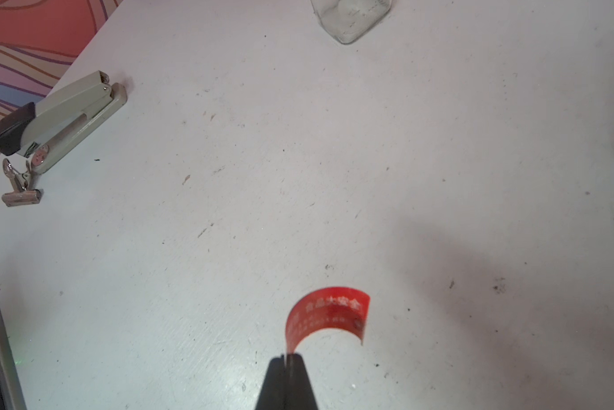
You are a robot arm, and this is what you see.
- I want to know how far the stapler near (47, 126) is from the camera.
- Depth: 34.2 centimeters.
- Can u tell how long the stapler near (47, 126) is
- 13.8 centimeters or so.
